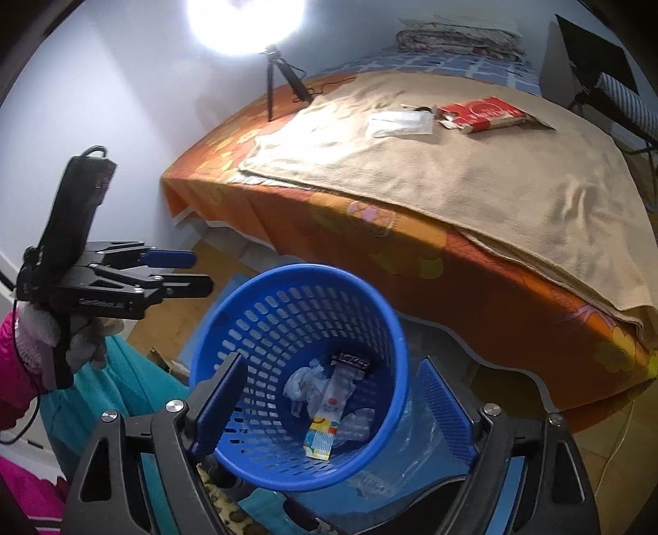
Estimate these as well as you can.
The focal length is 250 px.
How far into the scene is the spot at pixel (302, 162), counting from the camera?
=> approximately 32.3 cm
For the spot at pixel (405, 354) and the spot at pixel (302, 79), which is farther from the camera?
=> the spot at pixel (302, 79)
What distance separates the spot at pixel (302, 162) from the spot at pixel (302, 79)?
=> approximately 97.4 cm
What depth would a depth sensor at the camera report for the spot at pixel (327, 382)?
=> approximately 42.8 cm
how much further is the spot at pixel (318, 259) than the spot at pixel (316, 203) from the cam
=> approximately 12.6 cm
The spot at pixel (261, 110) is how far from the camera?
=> approximately 63.3 cm
